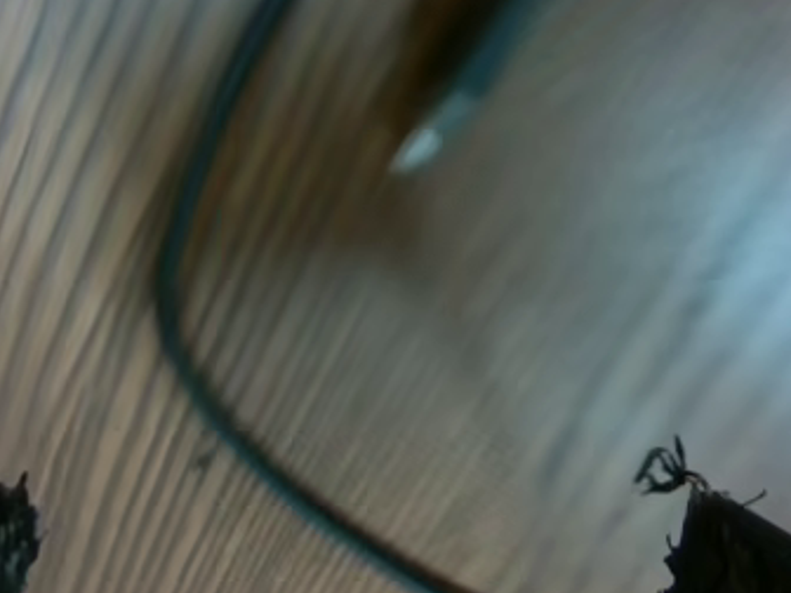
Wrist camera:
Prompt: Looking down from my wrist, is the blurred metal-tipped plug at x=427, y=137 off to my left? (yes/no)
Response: no

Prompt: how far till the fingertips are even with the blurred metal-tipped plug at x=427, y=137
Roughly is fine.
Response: about 6 cm

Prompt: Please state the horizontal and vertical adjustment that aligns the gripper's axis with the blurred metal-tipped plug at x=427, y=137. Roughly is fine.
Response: right 1 cm / up 3 cm

